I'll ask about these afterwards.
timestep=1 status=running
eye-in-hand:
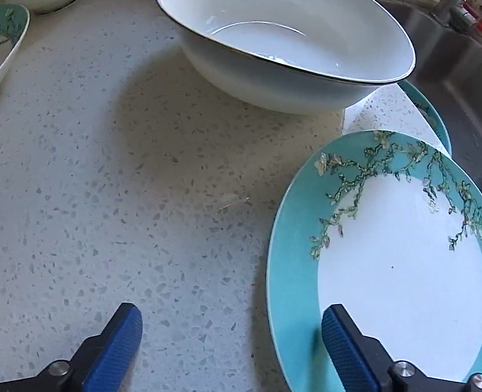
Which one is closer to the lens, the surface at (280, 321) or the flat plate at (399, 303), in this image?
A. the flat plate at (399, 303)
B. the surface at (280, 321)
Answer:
B
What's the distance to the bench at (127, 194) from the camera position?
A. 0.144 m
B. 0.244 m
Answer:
A
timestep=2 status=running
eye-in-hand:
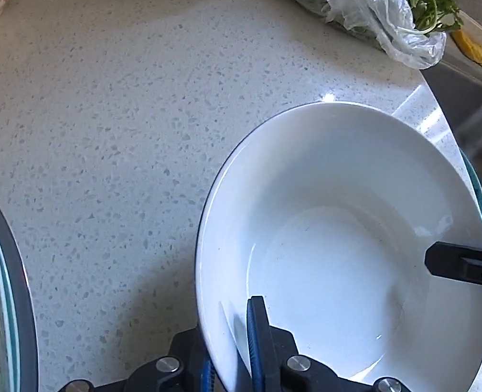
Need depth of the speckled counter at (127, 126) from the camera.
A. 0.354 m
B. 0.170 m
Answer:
B
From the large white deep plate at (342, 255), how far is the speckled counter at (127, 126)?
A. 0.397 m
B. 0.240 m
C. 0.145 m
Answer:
C
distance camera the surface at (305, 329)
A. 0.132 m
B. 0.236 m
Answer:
A
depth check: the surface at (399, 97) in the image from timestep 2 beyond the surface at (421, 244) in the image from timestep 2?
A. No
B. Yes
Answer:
B
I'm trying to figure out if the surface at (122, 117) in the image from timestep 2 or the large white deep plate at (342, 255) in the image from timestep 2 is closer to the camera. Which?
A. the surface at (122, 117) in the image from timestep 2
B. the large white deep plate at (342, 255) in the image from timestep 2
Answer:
B
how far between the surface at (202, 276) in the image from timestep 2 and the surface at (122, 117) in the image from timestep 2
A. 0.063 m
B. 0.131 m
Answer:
B
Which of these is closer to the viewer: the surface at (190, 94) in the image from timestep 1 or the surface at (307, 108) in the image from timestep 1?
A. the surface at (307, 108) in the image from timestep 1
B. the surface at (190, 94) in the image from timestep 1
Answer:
A
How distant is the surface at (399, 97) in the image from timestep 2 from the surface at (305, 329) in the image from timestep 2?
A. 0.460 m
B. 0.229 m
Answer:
B
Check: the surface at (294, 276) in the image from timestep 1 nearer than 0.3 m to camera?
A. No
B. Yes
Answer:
B
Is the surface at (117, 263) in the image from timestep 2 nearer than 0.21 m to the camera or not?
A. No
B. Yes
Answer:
B
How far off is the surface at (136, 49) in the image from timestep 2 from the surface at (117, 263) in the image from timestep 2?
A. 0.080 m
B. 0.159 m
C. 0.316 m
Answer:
B
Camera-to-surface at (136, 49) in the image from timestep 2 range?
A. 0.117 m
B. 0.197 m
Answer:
B
